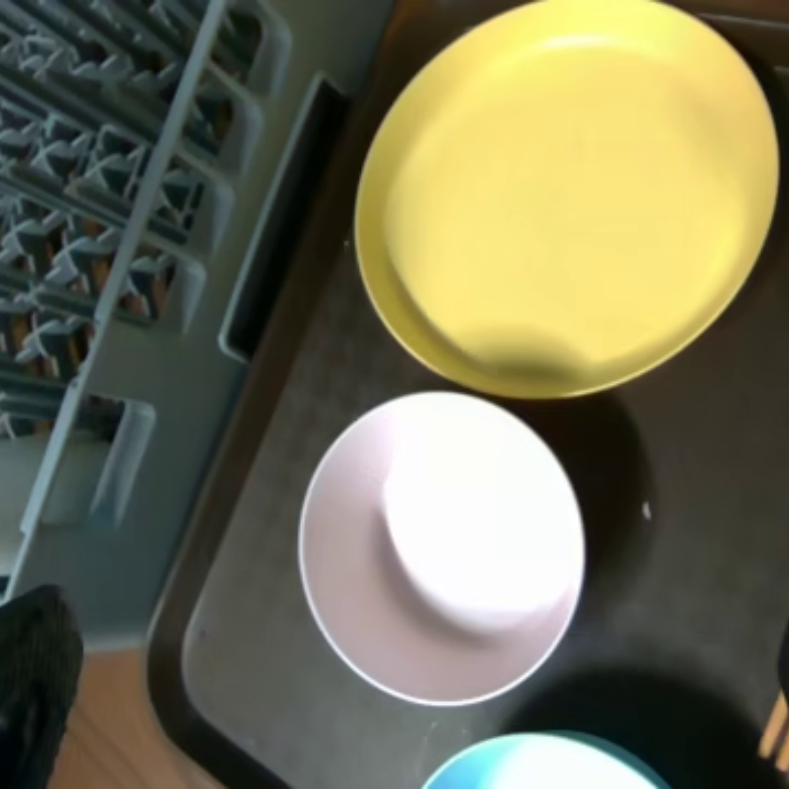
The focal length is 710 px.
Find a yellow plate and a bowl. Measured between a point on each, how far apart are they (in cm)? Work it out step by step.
Yellow plate: at (570, 176), depth ≈ 32.5 cm
Bowl: at (439, 513), depth ≈ 32.1 cm
Offset across the image ≈ 16.5 cm
Depth offset = 32.5 - 32.1 = 0.4 cm
Straight-line distance = sqrt(offset across the image^2 + depth offset^2) = sqrt(16.5^2 + 0.4^2) = 16.5 cm
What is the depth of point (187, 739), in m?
0.357
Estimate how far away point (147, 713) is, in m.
0.360
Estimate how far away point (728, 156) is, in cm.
29.3
